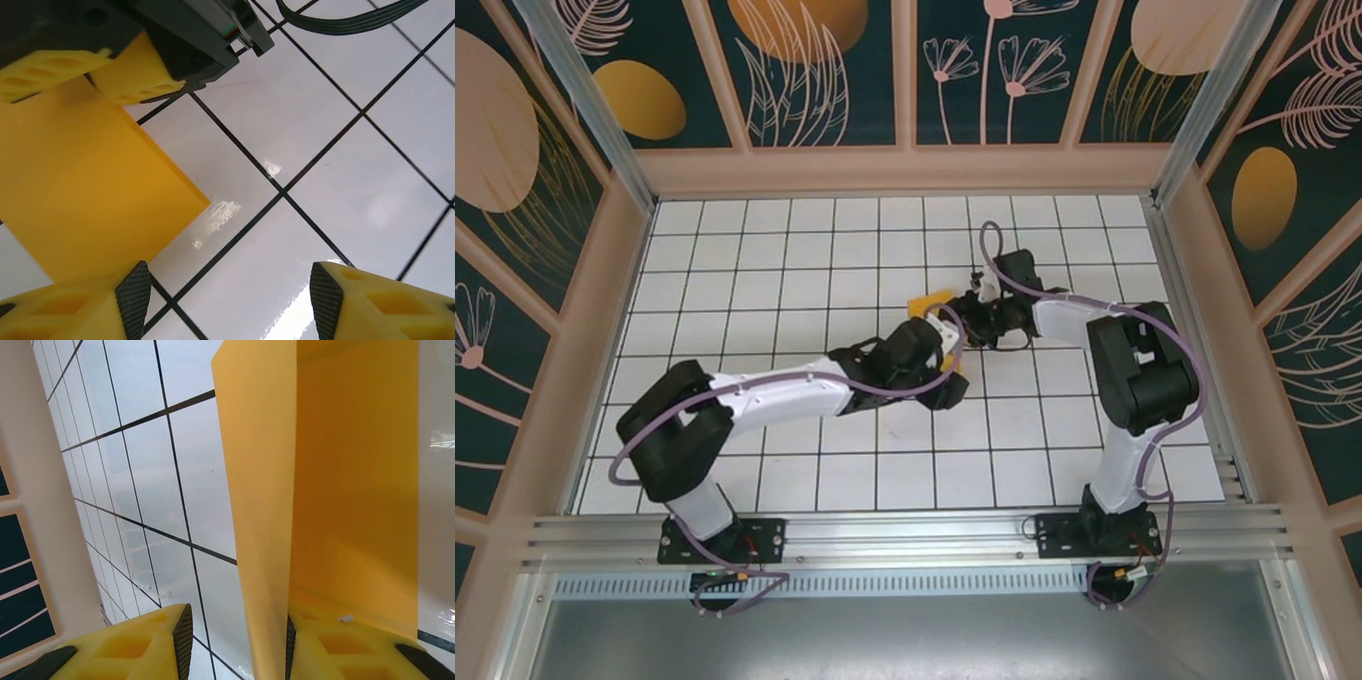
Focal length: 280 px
is point <241, 558> more distant from the lens than the paper at <341, 481> yes
Depth of point <226, 662> from the viewer? about 22.6 cm
Under 90 cm from the camera, point <52, 456>? yes
depth from camera for point <54, 652> about 6.1 cm
